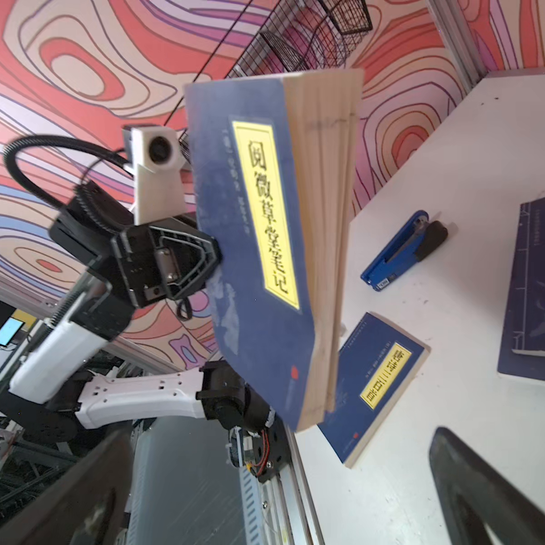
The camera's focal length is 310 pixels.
If you cut out the stapler and the navy book and pasted them in a row reversing their left-to-right order, which would be leftmost, the stapler or the navy book?
the stapler

A person faces the camera. To push the stapler toward the navy book, which way should they slide it, their left or right?
right

A time-of-flight sensor at the camera times light round trips. Which gives the longer round trip: the navy book or the stapler?
the stapler

Which of the stapler or the navy book would a ball rolled straight from the camera at constant speed hit first, if aimed at each in turn?
the navy book

